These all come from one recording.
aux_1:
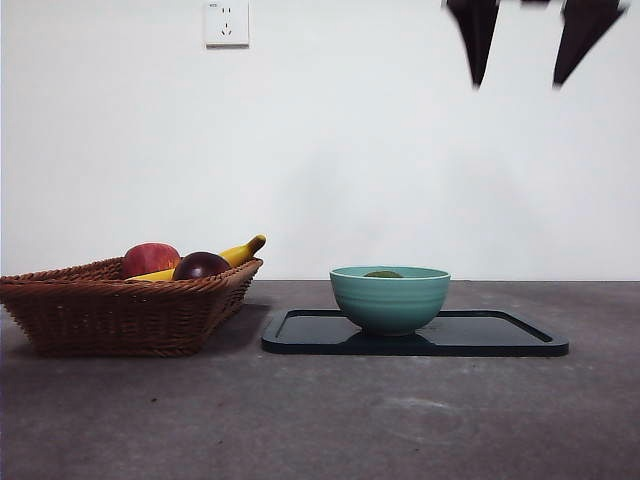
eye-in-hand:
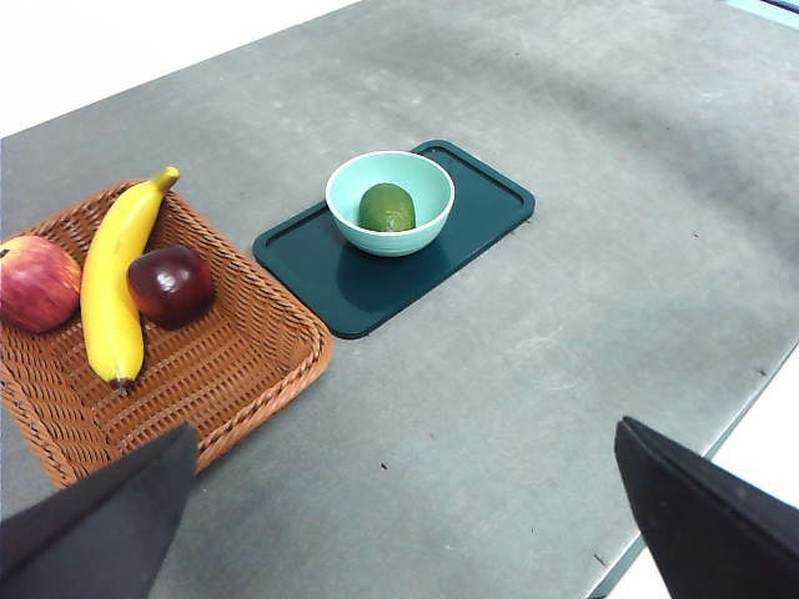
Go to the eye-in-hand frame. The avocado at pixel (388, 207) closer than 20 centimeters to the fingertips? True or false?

false

